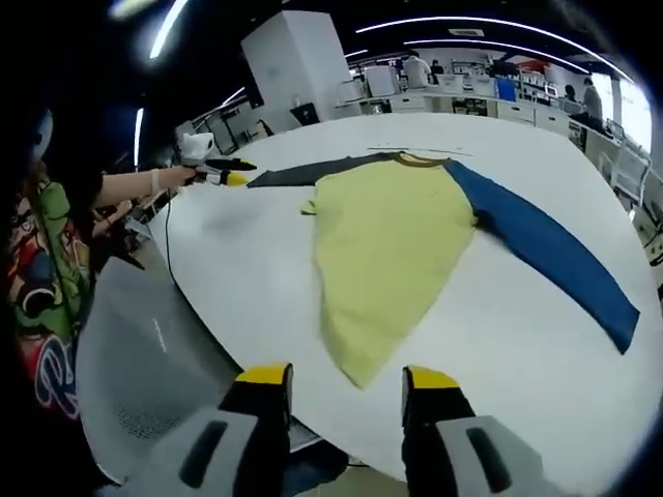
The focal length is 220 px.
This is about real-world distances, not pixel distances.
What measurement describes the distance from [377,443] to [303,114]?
9.880ft

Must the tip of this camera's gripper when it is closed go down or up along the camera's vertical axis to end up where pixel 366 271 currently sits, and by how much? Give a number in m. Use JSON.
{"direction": "up", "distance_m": 0.047}

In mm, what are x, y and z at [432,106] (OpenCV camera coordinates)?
(1021, -1817, 1863)

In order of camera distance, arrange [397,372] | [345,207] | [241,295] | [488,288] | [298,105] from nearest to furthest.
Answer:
[397,372], [488,288], [241,295], [345,207], [298,105]

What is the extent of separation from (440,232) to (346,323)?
0.16 meters

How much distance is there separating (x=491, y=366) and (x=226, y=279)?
14.47 inches

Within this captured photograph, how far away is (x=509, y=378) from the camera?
124 mm

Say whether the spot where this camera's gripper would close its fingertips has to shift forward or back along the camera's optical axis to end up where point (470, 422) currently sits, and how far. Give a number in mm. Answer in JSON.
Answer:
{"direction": "back", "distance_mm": 78}

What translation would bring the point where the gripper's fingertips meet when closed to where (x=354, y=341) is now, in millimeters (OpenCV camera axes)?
(-1, 15, 63)

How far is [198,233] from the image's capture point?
497 mm

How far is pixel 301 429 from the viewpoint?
0.15 metres

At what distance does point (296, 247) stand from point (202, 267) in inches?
8.52

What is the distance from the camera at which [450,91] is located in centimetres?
150.1

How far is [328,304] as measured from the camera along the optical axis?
20.7 centimetres

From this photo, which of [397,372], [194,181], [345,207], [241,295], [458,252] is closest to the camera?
[397,372]

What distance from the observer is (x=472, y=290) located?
19.3 cm

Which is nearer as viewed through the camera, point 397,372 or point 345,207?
point 397,372

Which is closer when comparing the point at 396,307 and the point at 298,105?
the point at 396,307

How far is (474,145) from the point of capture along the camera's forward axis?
0.44 meters

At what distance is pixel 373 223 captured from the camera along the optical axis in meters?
0.30

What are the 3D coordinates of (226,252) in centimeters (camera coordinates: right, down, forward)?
(-22.4, -2.4, 37.6)

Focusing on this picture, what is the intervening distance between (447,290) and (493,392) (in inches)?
4.44

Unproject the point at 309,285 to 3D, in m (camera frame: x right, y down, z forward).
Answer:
(-0.041, 0.025, 0.260)

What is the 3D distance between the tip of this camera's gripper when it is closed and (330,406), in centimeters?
7.4

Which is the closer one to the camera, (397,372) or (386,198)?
(397,372)

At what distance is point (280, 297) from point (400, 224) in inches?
7.19

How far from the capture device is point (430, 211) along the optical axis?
0.932 ft
